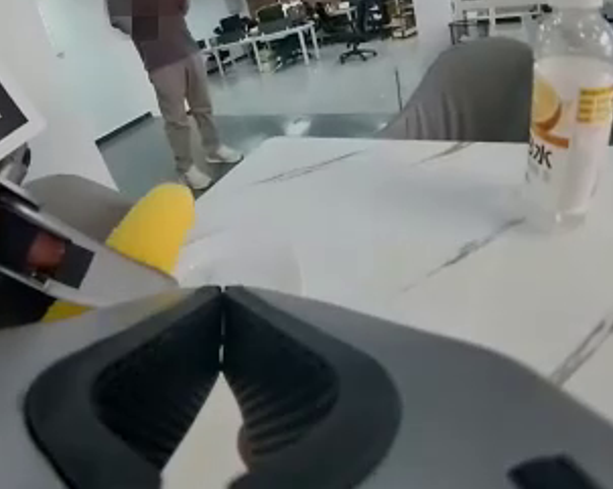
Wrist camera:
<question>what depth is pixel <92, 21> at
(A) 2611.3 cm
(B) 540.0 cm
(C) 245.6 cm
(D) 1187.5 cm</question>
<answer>C</answer>
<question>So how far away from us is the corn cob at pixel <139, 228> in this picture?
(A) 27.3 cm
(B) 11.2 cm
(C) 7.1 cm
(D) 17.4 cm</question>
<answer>D</answer>
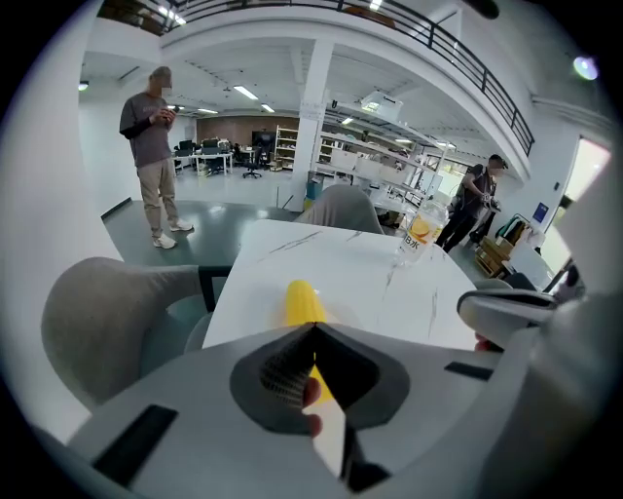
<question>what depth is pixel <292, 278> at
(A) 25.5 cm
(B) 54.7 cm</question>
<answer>A</answer>
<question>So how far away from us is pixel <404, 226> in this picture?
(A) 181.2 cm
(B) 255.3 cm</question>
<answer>B</answer>
